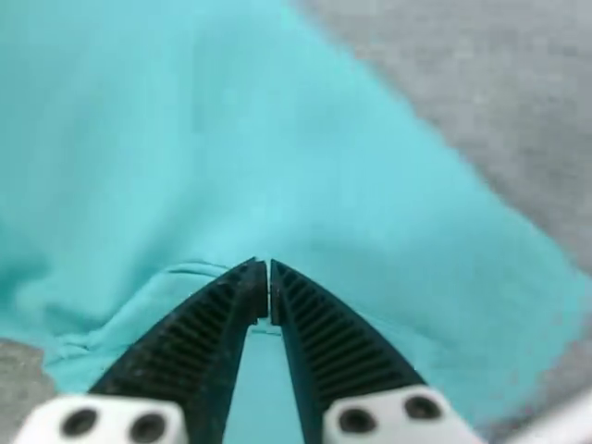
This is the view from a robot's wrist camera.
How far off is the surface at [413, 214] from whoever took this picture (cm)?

Around 15.0 centimetres.

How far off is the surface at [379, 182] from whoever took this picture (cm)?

Around 14.7 centimetres.

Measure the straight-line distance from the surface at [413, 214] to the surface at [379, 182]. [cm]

Around 1.7 centimetres.

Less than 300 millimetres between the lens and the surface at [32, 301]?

Yes.

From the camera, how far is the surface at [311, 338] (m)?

Around 0.099 metres.

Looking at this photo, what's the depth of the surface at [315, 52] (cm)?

Around 13.4 centimetres.

